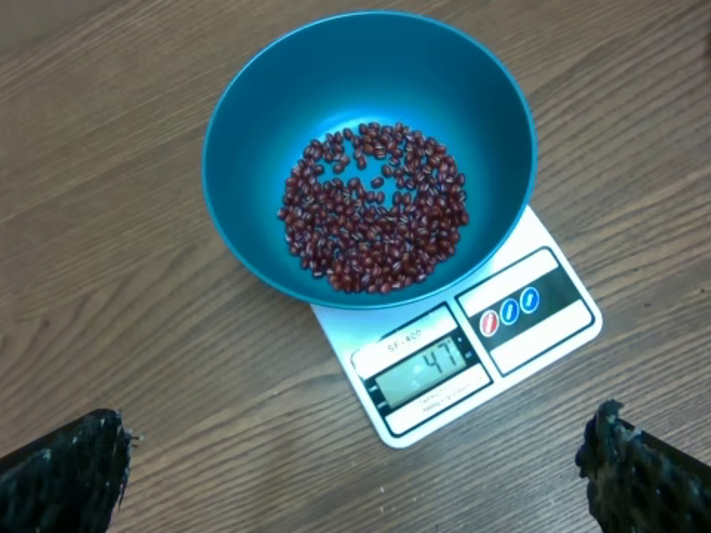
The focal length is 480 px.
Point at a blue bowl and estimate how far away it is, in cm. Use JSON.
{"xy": [256, 148], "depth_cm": 28.5}
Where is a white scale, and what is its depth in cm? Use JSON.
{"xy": [523, 320], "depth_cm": 29.0}
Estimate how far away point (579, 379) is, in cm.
29.3
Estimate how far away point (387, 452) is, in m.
0.291
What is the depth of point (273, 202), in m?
0.297
